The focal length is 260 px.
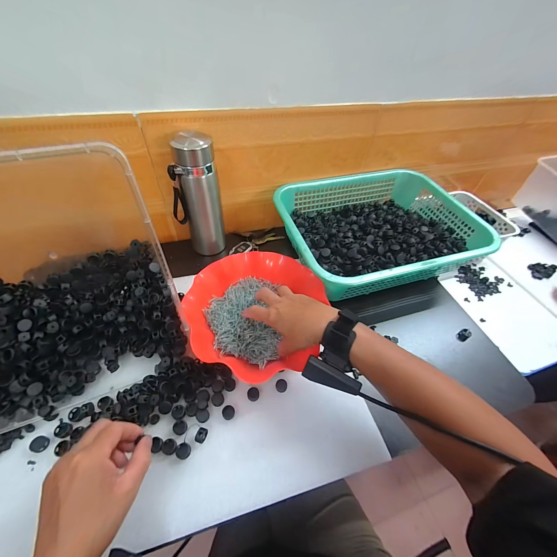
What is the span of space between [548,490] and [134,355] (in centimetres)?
46.7

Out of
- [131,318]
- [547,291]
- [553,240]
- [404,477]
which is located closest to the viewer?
[131,318]

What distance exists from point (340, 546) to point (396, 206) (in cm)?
68.3

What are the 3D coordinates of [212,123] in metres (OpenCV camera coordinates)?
(-0.117, -0.273, 0.456)

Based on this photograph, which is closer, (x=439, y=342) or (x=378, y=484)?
(x=439, y=342)

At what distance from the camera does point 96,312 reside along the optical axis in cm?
40.7

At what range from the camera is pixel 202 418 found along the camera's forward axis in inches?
13.73

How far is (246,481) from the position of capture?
0.313 metres

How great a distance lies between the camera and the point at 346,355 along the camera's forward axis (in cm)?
29.6

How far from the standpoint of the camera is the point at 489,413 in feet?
0.811

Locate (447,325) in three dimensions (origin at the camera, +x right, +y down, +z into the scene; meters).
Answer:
(0.322, 0.090, 0.492)

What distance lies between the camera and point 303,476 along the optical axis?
1.044 feet

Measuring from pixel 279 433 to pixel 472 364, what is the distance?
0.346 m

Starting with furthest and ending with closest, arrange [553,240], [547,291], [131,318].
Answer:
1. [553,240]
2. [547,291]
3. [131,318]

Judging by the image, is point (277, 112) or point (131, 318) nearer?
point (131, 318)

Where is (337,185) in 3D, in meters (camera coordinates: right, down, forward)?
(0.139, -0.219, 0.608)

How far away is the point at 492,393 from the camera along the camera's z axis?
40.4 centimetres

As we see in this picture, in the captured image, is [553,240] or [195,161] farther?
[553,240]

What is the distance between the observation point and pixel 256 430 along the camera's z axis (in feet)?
1.143

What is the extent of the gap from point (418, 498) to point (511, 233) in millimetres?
921

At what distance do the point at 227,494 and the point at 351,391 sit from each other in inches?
7.51

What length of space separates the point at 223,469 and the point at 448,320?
463 millimetres

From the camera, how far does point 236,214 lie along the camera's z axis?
601mm
